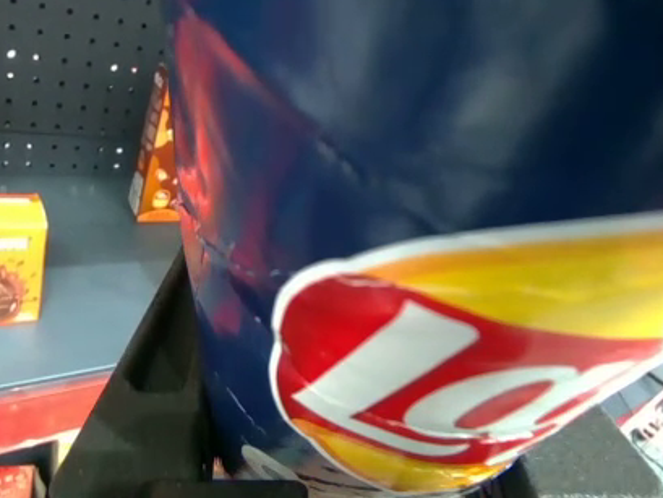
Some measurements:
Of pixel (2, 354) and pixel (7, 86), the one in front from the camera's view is pixel (2, 354).
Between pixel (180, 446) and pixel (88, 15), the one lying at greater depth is pixel (88, 15).
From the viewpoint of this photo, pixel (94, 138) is 56 centimetres away.
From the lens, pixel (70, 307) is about 43 centimetres away.
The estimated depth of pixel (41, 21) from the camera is 46 centimetres.
